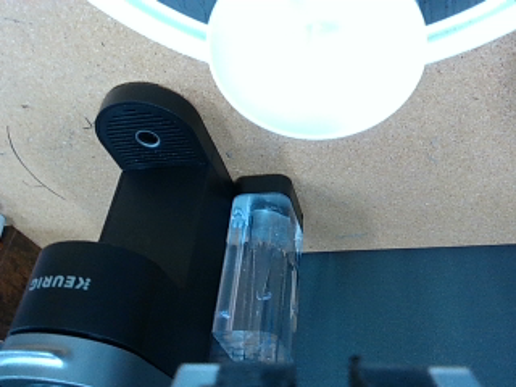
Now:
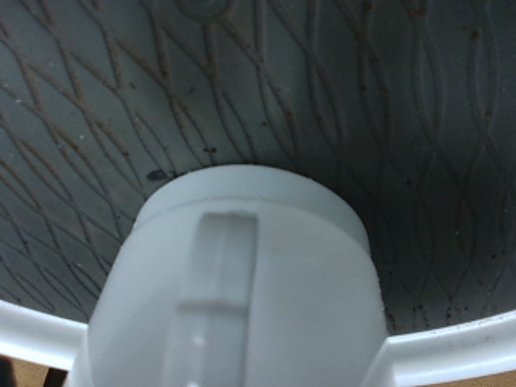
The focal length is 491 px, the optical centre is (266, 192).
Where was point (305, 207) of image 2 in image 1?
out of view
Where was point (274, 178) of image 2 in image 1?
out of view
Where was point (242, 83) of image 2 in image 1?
out of view
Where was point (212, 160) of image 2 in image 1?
out of view
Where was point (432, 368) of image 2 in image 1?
[432, 49]
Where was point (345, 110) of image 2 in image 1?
out of view
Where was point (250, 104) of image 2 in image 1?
out of view
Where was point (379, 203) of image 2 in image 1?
out of view
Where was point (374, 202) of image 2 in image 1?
out of view
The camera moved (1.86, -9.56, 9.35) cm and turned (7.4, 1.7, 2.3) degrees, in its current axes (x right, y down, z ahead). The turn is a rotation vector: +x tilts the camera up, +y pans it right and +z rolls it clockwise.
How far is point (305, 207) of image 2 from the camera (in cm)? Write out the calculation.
Match in image 1: out of view, so can't triangulate
Depth ≈ 10.9 cm
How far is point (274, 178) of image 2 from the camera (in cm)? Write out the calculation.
Match in image 1: out of view, so can't triangulate
Depth ≈ 11.2 cm
